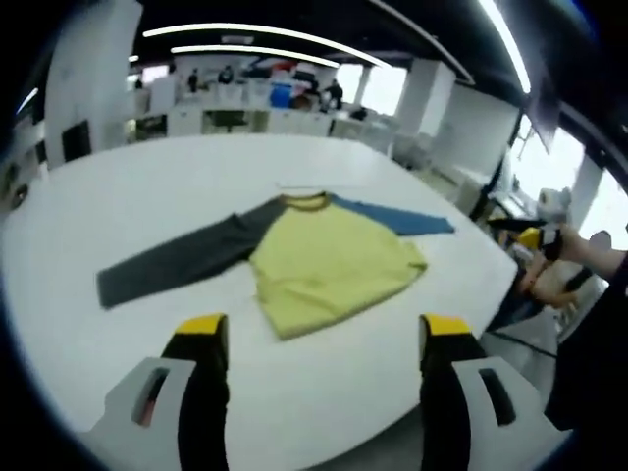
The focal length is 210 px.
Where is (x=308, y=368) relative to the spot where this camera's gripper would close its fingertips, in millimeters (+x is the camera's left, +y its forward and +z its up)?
(15, 97, -126)

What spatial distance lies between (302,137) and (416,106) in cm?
379.1

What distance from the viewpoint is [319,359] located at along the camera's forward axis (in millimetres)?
234

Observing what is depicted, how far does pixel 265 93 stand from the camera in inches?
78.91

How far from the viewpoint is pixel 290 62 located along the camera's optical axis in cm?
445.2

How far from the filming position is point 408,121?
12.348 feet

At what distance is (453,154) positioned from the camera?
379.8 centimetres

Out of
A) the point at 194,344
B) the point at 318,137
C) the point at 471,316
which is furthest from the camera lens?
the point at 318,137

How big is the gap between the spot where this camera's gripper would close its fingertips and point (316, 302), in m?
0.188

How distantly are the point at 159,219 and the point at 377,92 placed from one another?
5.721 m

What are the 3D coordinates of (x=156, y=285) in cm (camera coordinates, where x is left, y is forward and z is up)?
(25.9, 24.1, -8.7)

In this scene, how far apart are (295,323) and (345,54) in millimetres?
6634

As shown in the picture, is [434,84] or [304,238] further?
[434,84]

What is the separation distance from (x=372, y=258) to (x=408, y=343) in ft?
0.615

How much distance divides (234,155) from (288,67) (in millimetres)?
5759

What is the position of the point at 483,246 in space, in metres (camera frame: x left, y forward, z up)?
(-0.580, 0.587, -0.064)

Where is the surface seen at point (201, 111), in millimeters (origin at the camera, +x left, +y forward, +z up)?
(1280, 1686, 1249)

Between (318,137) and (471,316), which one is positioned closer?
(471,316)

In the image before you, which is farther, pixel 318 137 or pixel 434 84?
pixel 434 84

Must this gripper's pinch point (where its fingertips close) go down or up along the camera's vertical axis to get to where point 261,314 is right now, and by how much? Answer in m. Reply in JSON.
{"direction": "down", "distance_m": 0.069}

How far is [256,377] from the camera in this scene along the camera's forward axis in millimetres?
196

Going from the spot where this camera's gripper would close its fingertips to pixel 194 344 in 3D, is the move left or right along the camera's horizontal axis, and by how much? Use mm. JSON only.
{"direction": "left", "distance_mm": 54}

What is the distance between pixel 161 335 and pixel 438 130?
5.270 meters

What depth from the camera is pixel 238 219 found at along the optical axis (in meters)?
0.407

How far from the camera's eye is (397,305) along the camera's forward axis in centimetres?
33.2

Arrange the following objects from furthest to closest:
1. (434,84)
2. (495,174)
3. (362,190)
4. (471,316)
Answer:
1. (434,84)
2. (495,174)
3. (362,190)
4. (471,316)

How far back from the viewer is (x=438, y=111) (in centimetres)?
345.8
